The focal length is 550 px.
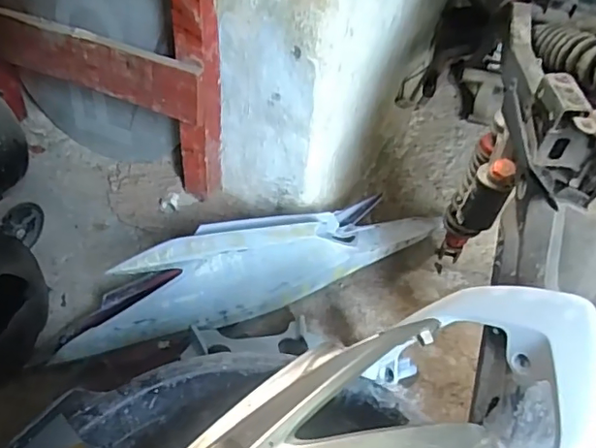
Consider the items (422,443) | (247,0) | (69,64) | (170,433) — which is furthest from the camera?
(69,64)

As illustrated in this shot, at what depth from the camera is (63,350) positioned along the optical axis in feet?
2.50

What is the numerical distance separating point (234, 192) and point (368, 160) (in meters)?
0.30

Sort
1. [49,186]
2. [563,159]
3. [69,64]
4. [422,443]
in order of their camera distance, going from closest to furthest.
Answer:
[422,443], [563,159], [69,64], [49,186]

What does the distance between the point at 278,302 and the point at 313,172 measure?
0.770 ft

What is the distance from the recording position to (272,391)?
50.7cm

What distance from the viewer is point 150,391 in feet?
1.70

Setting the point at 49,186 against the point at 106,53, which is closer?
the point at 106,53

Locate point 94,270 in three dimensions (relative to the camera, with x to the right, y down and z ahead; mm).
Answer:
(-361, 81, 938)

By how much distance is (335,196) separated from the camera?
41.44 inches

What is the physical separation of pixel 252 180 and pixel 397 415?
56.5 cm

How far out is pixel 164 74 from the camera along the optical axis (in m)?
0.83

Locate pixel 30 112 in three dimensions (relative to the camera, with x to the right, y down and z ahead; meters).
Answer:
(-0.566, -0.235, 1.133)

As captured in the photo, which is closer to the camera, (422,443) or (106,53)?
(422,443)

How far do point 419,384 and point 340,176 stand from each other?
1.348ft

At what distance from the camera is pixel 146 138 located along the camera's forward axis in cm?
104.6

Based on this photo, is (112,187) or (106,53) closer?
(106,53)

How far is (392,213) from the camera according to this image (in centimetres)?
112.2

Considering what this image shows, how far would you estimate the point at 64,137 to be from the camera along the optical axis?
3.719 ft

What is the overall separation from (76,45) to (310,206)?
47.1 centimetres

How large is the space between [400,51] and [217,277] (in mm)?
607

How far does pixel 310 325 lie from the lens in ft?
2.91

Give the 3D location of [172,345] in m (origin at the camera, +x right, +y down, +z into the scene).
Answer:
(-0.194, 0.189, 0.826)
